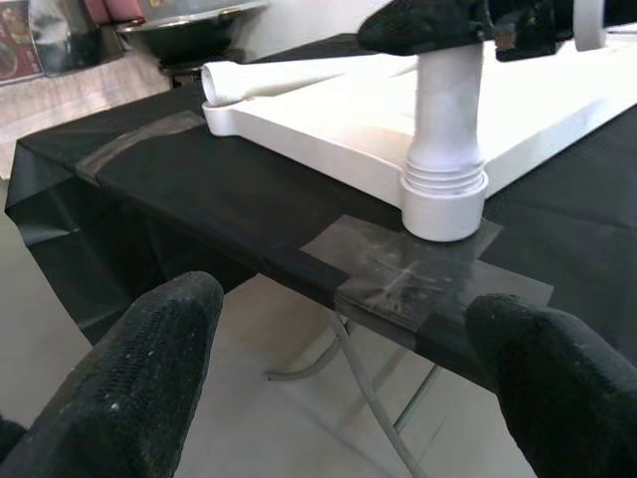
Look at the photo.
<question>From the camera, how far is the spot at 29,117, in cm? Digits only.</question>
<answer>104.7</answer>
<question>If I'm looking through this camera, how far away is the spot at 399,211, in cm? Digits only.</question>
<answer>32.6</answer>
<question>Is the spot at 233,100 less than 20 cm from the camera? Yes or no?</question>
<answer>No</answer>
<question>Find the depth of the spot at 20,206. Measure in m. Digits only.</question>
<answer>0.623</answer>
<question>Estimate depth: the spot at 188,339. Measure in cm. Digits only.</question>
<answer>7.8</answer>
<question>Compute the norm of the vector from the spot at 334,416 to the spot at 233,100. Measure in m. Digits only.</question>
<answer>0.701</answer>
